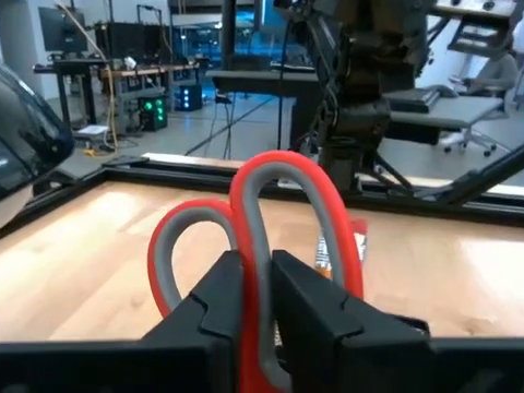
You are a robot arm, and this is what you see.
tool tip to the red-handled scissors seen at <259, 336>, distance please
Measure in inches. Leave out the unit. 0.9
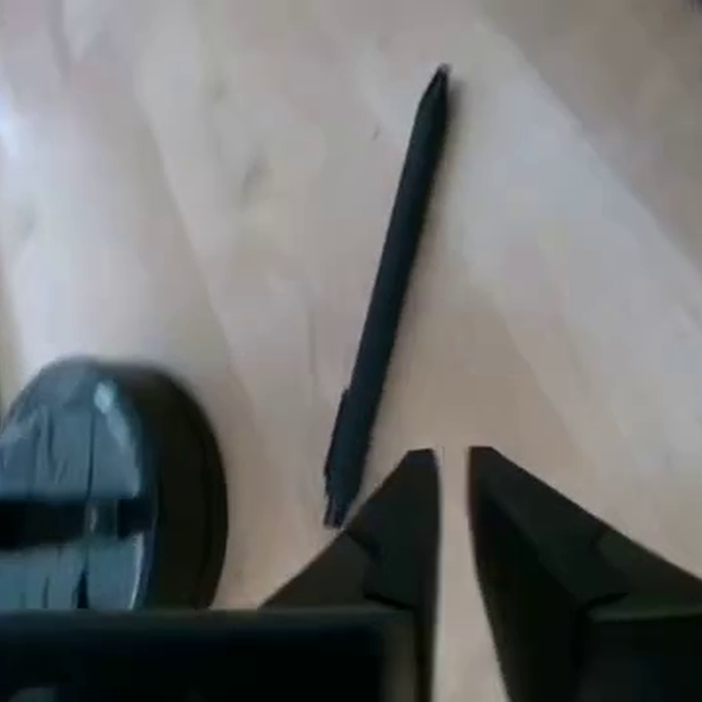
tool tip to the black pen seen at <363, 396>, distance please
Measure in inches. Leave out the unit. 3.4
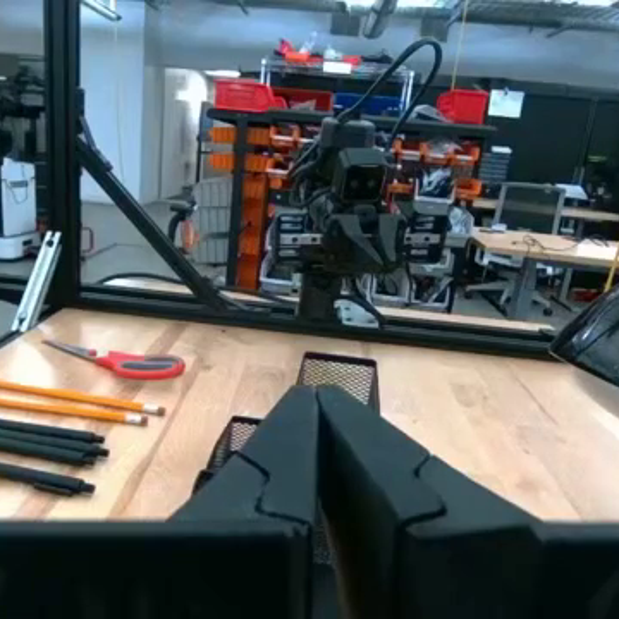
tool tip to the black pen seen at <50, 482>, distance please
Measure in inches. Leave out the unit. 13.2
